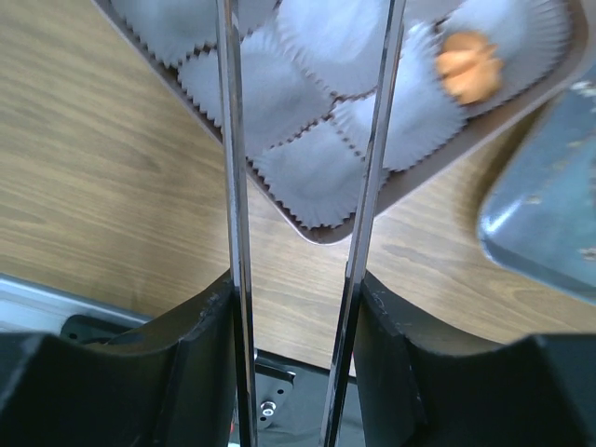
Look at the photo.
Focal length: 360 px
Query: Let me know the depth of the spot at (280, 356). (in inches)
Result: 13.0
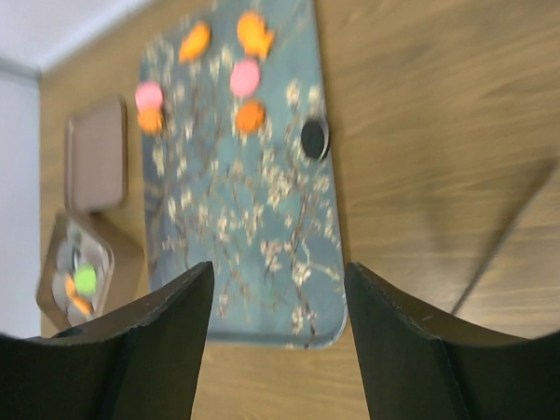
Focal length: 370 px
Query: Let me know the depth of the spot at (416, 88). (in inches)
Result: 14.0
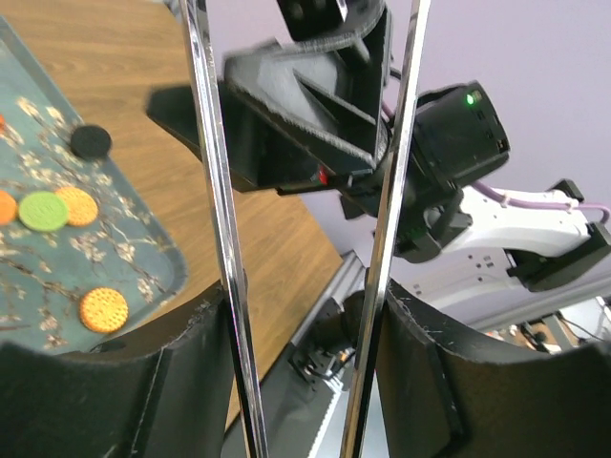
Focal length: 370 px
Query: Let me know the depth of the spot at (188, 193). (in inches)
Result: 23.4
